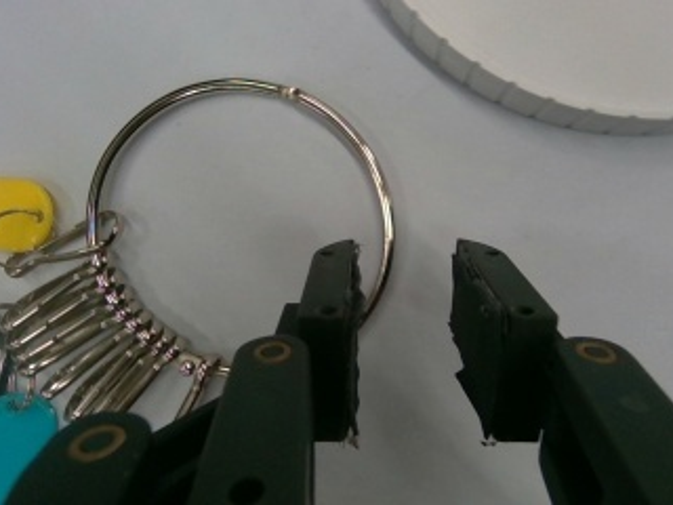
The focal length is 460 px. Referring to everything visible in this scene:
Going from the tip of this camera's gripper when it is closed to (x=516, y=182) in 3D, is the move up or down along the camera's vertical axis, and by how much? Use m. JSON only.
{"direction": "up", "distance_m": 0.026}

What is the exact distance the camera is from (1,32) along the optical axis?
0.471 ft

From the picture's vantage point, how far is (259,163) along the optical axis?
13.4 cm

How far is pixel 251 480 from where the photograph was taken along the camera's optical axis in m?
0.048

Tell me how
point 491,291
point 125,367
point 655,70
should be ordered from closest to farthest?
1. point 491,291
2. point 655,70
3. point 125,367

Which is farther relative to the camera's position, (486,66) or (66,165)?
(66,165)

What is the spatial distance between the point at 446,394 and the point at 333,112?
8.7 centimetres

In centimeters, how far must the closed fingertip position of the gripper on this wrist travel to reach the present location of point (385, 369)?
3.5

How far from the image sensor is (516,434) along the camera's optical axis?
0.249 feet

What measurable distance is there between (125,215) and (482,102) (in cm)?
11.0

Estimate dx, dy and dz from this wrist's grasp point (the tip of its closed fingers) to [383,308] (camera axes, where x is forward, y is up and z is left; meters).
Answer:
(0.020, -0.010, 0.003)

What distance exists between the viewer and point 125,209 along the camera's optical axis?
5.57 inches

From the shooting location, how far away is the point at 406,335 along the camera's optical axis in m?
0.131

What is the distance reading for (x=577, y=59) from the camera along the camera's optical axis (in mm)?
108

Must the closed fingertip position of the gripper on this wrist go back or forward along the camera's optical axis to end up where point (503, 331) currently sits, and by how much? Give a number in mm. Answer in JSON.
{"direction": "back", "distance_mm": 40}

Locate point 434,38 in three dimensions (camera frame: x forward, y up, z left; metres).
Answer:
(0.114, 0.054, -0.025)

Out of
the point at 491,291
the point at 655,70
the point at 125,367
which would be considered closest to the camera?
the point at 491,291

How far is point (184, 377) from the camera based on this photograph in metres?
0.141

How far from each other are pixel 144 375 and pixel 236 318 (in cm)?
3.1

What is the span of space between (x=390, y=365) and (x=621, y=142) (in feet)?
0.293

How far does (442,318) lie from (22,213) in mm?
127

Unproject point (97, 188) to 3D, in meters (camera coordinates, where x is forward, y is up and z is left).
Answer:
(0.139, 0.019, 0.070)

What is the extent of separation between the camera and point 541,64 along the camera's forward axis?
0.109m

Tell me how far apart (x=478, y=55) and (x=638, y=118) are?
0.043 m

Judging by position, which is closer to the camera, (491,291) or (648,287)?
(491,291)

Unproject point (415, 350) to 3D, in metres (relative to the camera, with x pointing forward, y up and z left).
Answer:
(0.131, -0.028, -0.023)

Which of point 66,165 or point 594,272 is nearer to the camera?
point 594,272
